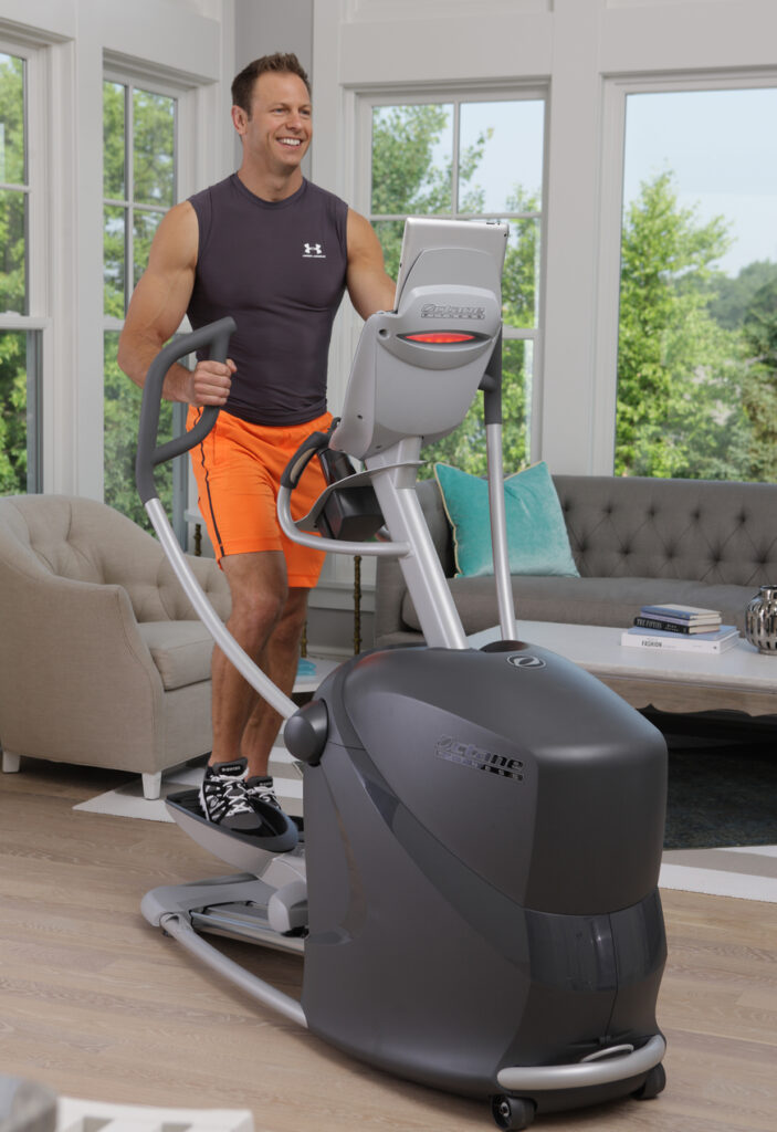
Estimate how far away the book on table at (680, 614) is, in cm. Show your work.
Endpoints: (640, 609), (721, 619)
Real span: about 22.0 cm
Apparent span = sqrt((721 - 640)^2 + (619 - 609)^2) = 82 px
Focal length: about 1360 px
Distance = focal length * real span / apparent span = 1360 * 22.0 / 82 = 364.9 cm
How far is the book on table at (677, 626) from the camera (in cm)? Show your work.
Endpoints: (633, 624), (721, 627)
Real span: about 23.4 cm
Apparent span = sqrt((721 - 633)^2 + (627 - 624)^2) = 88 px
Distance = focal length * real span / apparent span = 1360 * 23.4 / 88 = 361.6 cm
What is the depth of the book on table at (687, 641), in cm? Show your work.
Endpoints: (620, 642), (738, 639)
Real span: about 31.2 cm
Apparent span = sqrt((738 - 620)^2 + (642 - 639)^2) = 118 px
Distance = focal length * real span / apparent span = 1360 * 31.2 / 118 = 359.6 cm
